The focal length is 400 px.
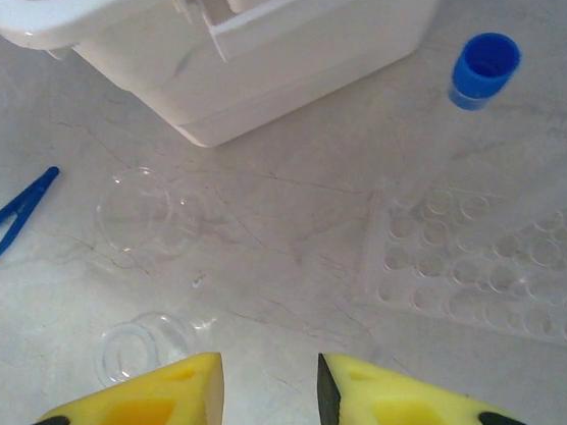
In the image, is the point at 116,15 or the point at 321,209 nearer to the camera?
the point at 116,15

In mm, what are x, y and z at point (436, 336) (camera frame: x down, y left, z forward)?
(77, -94, 249)

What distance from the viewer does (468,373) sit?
0.241 metres

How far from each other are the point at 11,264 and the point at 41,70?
0.170 metres

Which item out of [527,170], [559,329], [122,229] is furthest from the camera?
[122,229]

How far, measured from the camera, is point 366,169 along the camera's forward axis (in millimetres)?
281

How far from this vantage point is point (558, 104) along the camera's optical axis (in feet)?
0.897

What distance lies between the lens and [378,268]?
0.232 meters

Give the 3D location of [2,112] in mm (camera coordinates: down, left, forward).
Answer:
(-87, 245, 338)

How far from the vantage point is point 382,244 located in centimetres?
23.5

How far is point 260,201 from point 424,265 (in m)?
0.117

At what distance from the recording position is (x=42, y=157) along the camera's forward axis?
32.0 centimetres

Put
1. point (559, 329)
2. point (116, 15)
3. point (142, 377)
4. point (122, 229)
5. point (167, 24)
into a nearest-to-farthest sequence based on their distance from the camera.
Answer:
point (142, 377)
point (116, 15)
point (167, 24)
point (559, 329)
point (122, 229)

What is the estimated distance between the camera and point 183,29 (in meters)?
0.159

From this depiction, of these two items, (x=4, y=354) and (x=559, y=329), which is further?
(x=4, y=354)

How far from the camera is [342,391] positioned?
7.0 cm

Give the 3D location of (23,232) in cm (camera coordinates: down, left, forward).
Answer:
(1.6, 20.6, 30.6)

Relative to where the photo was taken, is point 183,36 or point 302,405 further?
point 302,405

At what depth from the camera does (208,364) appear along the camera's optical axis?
0.265 ft

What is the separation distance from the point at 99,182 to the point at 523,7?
1.106 ft

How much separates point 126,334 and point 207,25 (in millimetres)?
215

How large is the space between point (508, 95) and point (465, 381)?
0.190 meters

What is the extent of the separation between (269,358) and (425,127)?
0.188 metres
